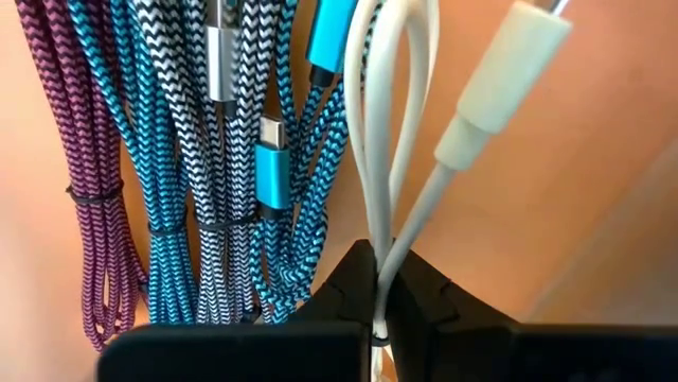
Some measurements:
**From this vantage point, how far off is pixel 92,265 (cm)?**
Roughly 11.2cm from the viewpoint.

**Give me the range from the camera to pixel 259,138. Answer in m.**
0.089m or so.

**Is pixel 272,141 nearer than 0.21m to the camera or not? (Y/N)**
Y

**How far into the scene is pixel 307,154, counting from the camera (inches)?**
Somewhere near 3.6in.

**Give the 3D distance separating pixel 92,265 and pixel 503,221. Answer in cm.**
About 13.5cm, straight-line.

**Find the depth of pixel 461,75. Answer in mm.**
88mm.

